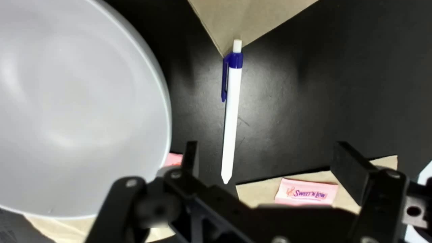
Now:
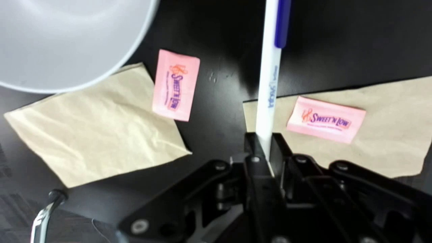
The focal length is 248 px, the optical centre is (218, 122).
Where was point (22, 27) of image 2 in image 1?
[47, 153]
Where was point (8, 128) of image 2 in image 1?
[24, 219]
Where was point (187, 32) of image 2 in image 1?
[186, 138]
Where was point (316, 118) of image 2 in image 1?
[298, 193]
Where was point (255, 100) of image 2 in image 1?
[247, 182]
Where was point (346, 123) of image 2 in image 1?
[323, 195]
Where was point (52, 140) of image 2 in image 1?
[66, 225]
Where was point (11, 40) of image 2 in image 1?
[39, 169]
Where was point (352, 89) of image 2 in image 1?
[326, 171]
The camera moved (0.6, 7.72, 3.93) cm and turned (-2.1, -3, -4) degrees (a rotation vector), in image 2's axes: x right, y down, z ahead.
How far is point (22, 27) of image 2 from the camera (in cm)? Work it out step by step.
In image 1: (47, 153)
Lens distortion: small
Without the rotation = (47, 153) rotated by (2.1, 3, 4) degrees = (65, 132)
Parallax in y = 132 - 27 = 105 px
Pixels from centre = 132 - 122 = 10 px
Depth = (focal length * move down - pixels from centre * move ahead) / parallax = (248 * 7.72 - 10 * 3.93) / 105 = (1914.56 - 39.3) / 105 = 1875.26 / 105 = 17.9 cm
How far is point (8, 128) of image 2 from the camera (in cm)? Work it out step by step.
In image 1: (24, 219)
Lens distortion: small
Without the rotation = (24, 219) rotated by (2.1, 3, 4) degrees = (41, 193)
Parallax in y = 193 - 128 = 65 px
Pixels from centre = 193 - 122 = 71 px
Depth = (focal length * move down - pixels from centre * move ahead) / parallax = (248 * 7.72 - 71 * 3.93) / 65 = (1914.56 - 279.03) / 65 = 1635.53 / 65 = 25.2 cm
